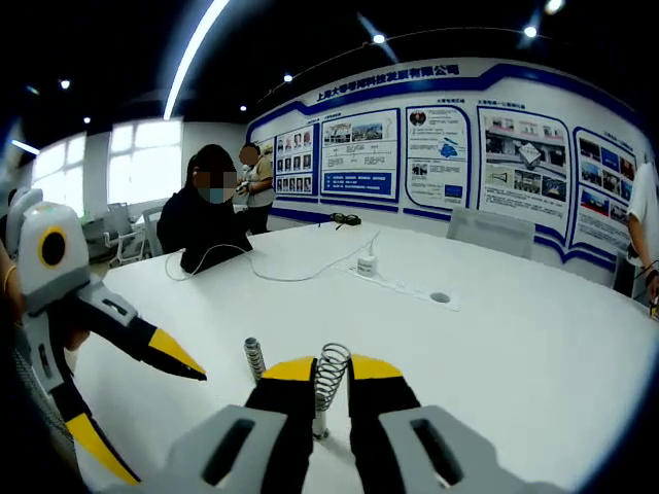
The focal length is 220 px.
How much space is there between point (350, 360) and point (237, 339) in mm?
211

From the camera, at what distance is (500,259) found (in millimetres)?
611

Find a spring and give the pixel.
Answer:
(332, 375)

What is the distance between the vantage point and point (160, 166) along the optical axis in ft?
9.796

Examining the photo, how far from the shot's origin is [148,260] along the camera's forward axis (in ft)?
1.642

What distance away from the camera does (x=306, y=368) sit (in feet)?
0.279

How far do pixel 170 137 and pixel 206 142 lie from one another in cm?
84.5

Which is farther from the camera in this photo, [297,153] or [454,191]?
[297,153]

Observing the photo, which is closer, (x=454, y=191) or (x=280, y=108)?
(x=454, y=191)

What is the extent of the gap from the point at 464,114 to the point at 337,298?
6.977 ft

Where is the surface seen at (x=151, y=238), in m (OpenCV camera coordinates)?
(-0.934, -0.084, 0.824)

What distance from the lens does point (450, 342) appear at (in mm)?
251

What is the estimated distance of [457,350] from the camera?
233 mm

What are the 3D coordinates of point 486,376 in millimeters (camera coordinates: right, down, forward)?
(183, 145, 179)

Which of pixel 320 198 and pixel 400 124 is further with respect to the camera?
pixel 320 198

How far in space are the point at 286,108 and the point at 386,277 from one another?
370.3cm

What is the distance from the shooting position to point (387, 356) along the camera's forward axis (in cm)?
23.4

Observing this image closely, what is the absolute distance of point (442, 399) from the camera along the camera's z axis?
16.3cm
